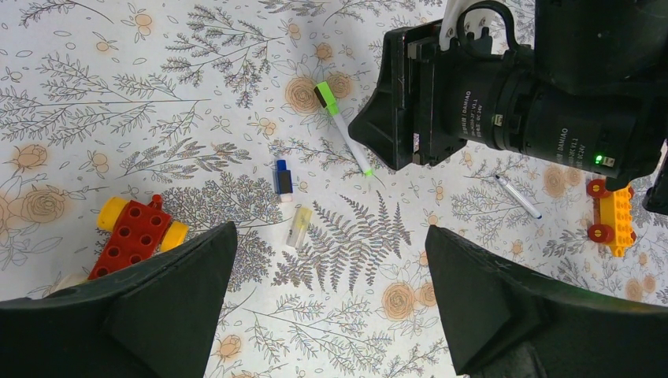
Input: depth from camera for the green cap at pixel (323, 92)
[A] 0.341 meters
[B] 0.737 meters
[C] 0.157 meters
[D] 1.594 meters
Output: [A]
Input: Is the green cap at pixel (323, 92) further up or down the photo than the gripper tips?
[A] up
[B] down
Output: [A]
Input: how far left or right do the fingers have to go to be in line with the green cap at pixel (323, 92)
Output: left by 0.010 meters
